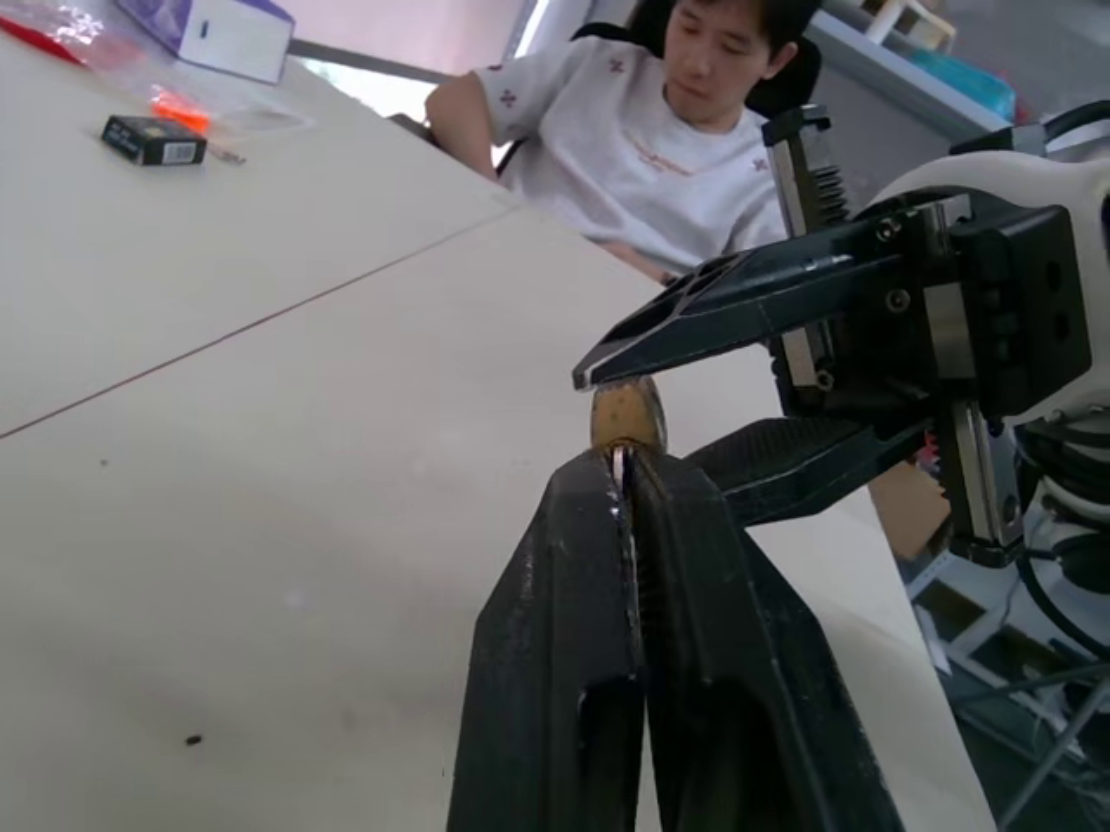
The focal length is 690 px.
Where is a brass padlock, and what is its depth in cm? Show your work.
Pixel: (628, 416)
Edge pixels: (592, 415), (663, 415)
Size in the image = 663 - 592 = 71 px
Real size: about 1.1 cm
Distance from the camera = focal length * real size / size in the image = 690 * 1.1 / 71 = 10.7 cm
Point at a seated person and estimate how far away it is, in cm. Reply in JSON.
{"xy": [642, 123], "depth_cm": 94.4}
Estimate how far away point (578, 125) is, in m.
0.95
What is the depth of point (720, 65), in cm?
87.2
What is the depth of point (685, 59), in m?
0.88
